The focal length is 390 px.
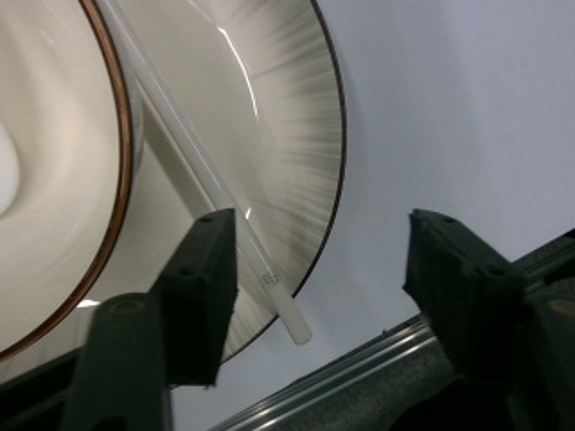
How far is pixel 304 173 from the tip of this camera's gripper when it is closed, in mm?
35

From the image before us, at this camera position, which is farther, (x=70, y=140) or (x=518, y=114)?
(x=518, y=114)

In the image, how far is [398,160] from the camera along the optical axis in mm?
163

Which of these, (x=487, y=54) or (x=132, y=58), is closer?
(x=132, y=58)

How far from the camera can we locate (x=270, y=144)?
0.455 feet

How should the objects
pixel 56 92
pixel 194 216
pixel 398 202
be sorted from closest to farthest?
pixel 56 92 < pixel 194 216 < pixel 398 202

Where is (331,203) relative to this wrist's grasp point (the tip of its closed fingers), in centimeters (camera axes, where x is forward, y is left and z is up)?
(2.4, -0.6, 1.3)

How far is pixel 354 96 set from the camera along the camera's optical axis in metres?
0.152

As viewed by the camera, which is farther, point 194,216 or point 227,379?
point 227,379

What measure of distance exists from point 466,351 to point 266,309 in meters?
0.085

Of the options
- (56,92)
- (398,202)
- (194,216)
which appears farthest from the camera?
(398,202)

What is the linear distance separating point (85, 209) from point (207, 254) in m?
0.065

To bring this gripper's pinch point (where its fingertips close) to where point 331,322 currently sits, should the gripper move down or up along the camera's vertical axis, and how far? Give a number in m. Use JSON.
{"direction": "down", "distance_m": 0.041}

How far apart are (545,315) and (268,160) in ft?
0.322

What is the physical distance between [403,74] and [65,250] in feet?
0.447

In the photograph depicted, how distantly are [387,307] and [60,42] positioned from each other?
16.4 cm

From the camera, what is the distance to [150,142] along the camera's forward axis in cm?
13.6

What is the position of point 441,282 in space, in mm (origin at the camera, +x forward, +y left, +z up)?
(86, -34, -15)

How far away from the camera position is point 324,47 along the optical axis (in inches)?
4.64

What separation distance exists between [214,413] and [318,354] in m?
0.057

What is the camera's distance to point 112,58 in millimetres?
70

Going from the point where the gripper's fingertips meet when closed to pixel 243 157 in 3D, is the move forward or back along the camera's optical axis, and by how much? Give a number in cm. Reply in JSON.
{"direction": "forward", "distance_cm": 3.0}

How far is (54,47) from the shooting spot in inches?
4.39

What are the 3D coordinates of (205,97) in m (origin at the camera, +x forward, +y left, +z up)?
(0.134, 0.028, 0.040)

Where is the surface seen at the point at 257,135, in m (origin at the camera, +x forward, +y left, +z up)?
(0.139, 0.011, 0.028)

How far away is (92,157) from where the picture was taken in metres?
0.121

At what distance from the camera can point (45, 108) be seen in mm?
120
